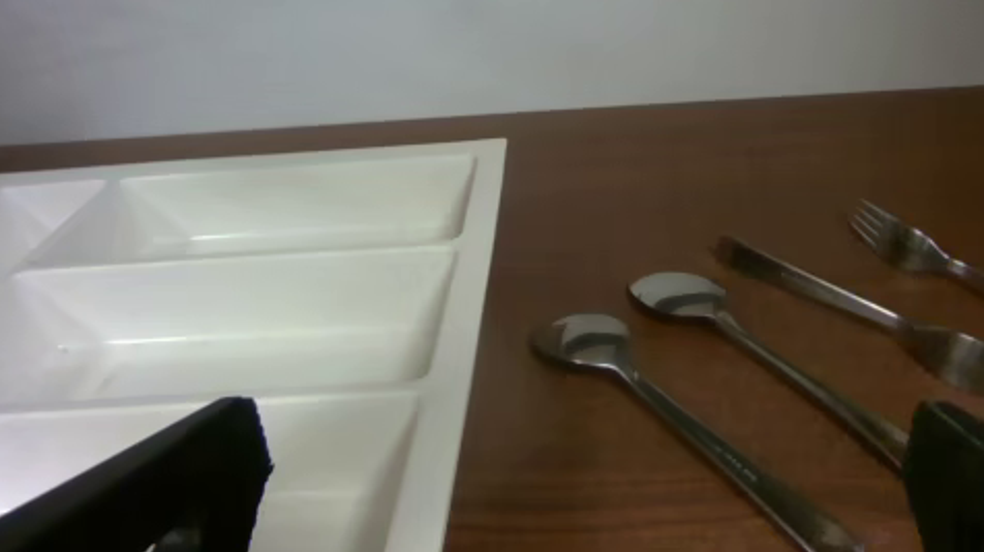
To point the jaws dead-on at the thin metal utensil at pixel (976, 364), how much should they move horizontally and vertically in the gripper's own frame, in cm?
19.0 cm right; 14.0 cm down
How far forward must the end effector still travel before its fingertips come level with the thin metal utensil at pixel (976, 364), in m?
Roughly 0.184 m
